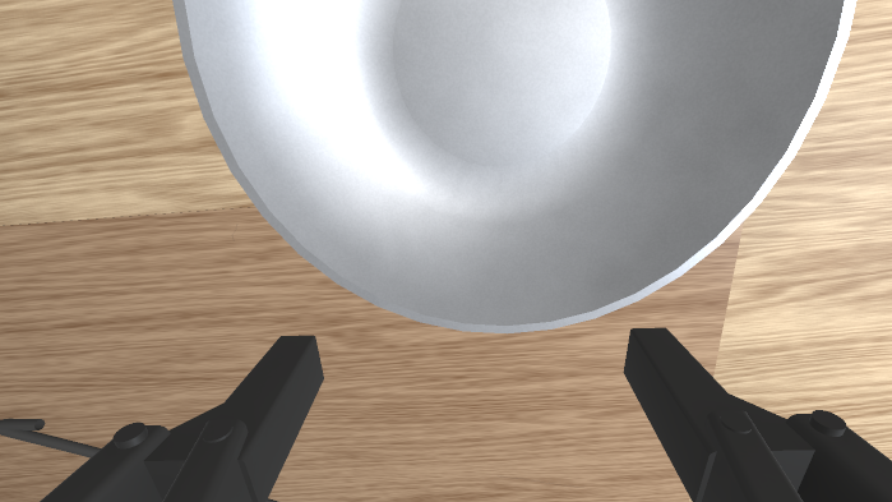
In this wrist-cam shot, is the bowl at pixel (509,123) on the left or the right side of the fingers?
right
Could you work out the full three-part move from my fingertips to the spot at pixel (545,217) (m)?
0.028 to the right; 0.016 up; 0.064 forward
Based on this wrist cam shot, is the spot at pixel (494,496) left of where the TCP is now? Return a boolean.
false
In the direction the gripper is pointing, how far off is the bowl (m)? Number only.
0.070
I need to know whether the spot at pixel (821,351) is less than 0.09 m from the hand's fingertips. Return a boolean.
false
